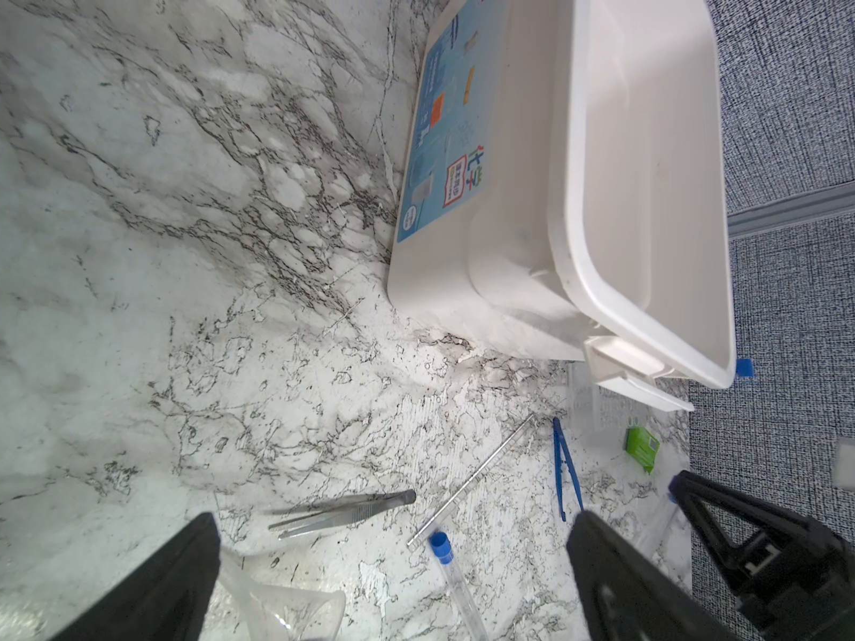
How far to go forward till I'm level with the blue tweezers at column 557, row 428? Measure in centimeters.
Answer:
26.2
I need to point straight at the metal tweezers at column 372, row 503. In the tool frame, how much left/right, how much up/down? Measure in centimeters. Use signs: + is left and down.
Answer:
(1.3, 14.4)
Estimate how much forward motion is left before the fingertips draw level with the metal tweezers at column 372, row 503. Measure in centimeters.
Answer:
12.6
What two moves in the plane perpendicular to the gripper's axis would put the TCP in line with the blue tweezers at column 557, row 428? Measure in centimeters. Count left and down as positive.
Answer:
(-19.6, 19.7)
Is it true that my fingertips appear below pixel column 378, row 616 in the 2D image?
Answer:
no
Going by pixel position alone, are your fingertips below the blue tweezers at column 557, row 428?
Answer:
yes
